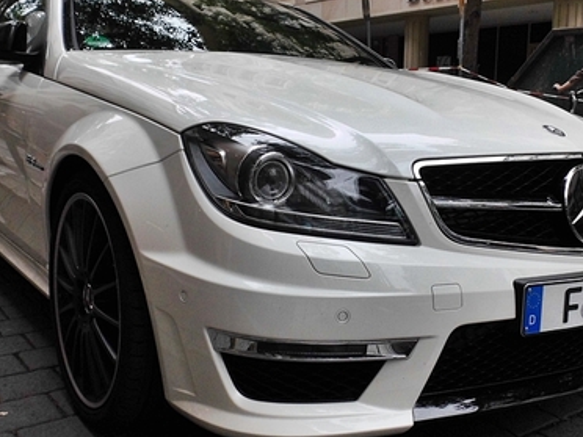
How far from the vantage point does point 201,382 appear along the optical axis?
1743 millimetres

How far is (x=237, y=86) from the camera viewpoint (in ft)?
6.82

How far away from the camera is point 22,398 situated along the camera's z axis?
251cm

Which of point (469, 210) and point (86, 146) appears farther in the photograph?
point (86, 146)

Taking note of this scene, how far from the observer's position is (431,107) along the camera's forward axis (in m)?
2.16

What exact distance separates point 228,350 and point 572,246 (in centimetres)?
103

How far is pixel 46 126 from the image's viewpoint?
2.51 m

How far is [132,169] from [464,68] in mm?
7269

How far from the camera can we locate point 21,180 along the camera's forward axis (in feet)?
9.18

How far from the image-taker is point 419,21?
55.7ft

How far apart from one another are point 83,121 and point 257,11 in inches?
55.6

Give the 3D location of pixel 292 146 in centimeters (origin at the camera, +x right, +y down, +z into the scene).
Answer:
(0, -18, 174)

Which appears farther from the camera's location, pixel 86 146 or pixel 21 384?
pixel 21 384

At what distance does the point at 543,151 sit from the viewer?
1.93m

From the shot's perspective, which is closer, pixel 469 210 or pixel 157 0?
pixel 469 210

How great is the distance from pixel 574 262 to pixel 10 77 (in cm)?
244

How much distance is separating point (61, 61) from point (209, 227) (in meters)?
1.28

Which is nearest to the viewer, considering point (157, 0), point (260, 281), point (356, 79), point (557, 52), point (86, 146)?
point (260, 281)

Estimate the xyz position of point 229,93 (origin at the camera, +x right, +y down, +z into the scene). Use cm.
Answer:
(-18, -37, 199)

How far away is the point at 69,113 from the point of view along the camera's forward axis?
2.37 m

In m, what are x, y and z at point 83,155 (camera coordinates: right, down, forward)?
(-0.63, -0.19, 2.12)

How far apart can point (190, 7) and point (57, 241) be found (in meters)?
1.28

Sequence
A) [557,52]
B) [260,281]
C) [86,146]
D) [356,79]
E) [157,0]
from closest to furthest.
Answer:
[260,281] → [86,146] → [356,79] → [157,0] → [557,52]
